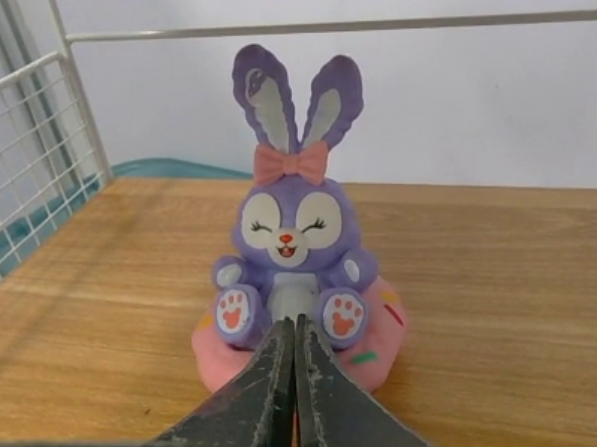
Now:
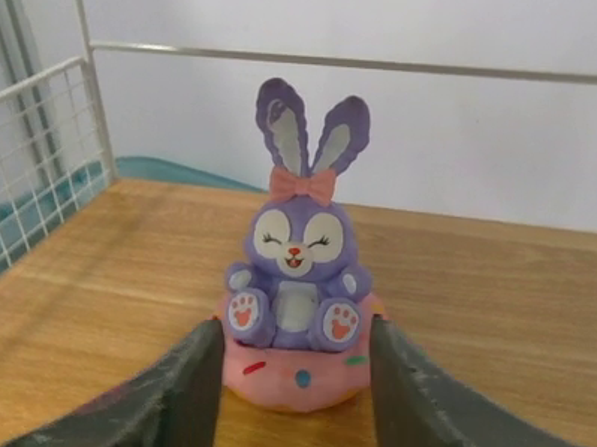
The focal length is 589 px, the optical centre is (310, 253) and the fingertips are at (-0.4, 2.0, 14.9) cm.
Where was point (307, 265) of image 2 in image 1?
[302, 252]
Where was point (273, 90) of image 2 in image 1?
[250, 58]
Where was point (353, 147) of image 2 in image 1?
[346, 114]
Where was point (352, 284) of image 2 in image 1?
[354, 271]
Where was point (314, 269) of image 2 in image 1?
[311, 257]
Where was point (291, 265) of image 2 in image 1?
[283, 254]
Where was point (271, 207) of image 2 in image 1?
[258, 190]
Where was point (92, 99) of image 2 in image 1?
[75, 96]
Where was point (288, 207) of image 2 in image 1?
[276, 189]
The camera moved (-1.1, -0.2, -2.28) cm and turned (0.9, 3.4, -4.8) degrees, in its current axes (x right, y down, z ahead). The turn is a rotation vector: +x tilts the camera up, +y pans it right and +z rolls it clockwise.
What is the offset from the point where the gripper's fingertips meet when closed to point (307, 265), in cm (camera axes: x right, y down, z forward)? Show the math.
In image 1: (302, 252)
Lens distortion: small
With the camera's turn undone = (302, 252) rotated by (-0.9, -3.4, 4.8) degrees = (267, 259)
Shift in x = 267 - 307 = -40 px
Pixels from centre = 267 - 310 = -43 px
Depth = (focal length * move right - pixels from centre * move ahead) / shift = (589 * (-1.1) - (-43) * (-2.28)) / (-40) = (-647.9 - 98.04) / (-40) = -745.94 / (-40) = 18.6 cm
Right of the camera = (x - centre x) * depth / focal length = (307 - 310) * 18.6 / 589 = -0.1 cm
Down from the camera = (y - centre y) * depth / focal length = (265 - 253) * 18.6 / 589 = 0.4 cm
From the fingertips = (right, down, depth) - fingertips = (-0.1, 0.4, 18.6) - (-0.4, 2.0, 14.9) = (0.3, -1.6, 3.7) cm
Between the fingers? no
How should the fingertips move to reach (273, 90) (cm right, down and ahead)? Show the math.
In image 1: (250, 58)
Lens distortion: small
With the camera's turn undone = (250, 58) rotated by (-0.9, -3.4, 4.8) degrees = (231, 61)
Shift in x = 231 - 273 = -42 px
Pixels from centre = 231 - 310 = -79 px
Depth = (focal length * move right - pixels from centre * move ahead) / shift = (589 * (-1.1) - (-79) * (-2.28)) / (-42) = (-647.9 - 180.12) / (-42) = -828.02 / (-42) = 19.7 cm
Right of the camera = (x - centre x) * depth / focal length = (273 - 310) * 19.7 / 589 = -1.2 cm
Down from the camera = (y - centre y) * depth / focal length = (90 - 253) * 19.7 / 589 = -5.5 cm
From the fingertips = (right, down, depth) - fingertips = (-1.2, -5.5, 19.7) - (-0.4, 2.0, 14.9) = (-0.8, -7.5, 4.8) cm
Between the fingers? no
